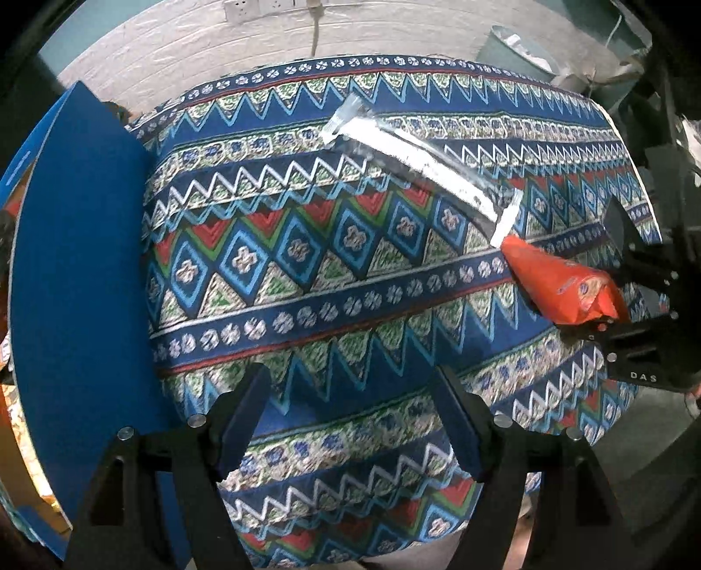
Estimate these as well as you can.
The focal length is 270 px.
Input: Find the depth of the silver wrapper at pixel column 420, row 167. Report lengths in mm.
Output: Approximately 162 millimeters.
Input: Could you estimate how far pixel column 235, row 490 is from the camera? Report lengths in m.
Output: It's 0.120 meters away.
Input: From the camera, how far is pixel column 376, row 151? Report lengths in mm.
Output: Roughly 165 millimeters from the viewpoint.
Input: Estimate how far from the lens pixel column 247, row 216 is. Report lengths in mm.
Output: The camera is 154 millimeters from pixel column 247, row 216.
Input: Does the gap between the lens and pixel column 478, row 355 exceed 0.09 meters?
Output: Yes
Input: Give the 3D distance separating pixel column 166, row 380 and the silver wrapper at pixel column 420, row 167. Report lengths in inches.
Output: It comes to 8.4 inches.
